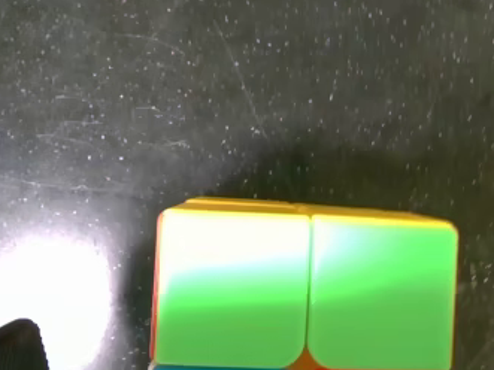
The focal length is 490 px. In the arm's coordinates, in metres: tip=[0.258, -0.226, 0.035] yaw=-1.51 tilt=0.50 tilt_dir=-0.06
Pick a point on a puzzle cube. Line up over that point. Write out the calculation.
Puzzle cube: pixel (303, 337)
Spot straight below the gripper: (278, 335)
Gap right in the picture: about 0.003 m
Gap up in the picture: about 0.006 m
Picture right, in the arm's axes = (cos(yaw), sin(yaw)) = (cos(-1.51), sin(-1.51)) = (0.061, -0.998)
Picture up, in the arm's axes = (-sin(yaw), cos(yaw)) = (0.998, 0.061)
Move = gap right * picture right + gap up * picture up = 0.003 * (0.061, -0.998) + 0.006 * (0.998, 0.061) = (0.006, -0.003) m
Target = tip + move = (0.258, -0.226) + (0.006, -0.003) = (0.264, -0.229) m
Length of the move = sqrt(0.006^2 + (-0.003)^2) = 0.007 m
Lined up before moving (within 0.02 m)? 0.007 < 0.02, so yes
